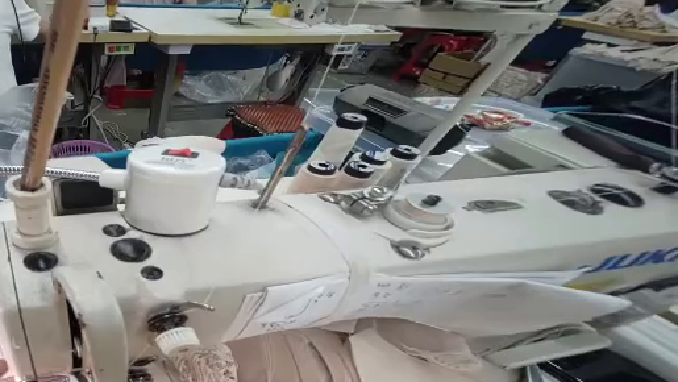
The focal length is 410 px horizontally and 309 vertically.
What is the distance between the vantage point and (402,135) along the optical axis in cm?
83.8

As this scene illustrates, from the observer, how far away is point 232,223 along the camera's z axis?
19.5cm

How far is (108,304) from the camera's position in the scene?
95 millimetres

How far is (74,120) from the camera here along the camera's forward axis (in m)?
1.71

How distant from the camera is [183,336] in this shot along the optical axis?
0.431 ft

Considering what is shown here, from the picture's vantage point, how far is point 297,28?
178.5 centimetres

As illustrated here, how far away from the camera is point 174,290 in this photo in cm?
14.7

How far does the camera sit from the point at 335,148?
546 mm
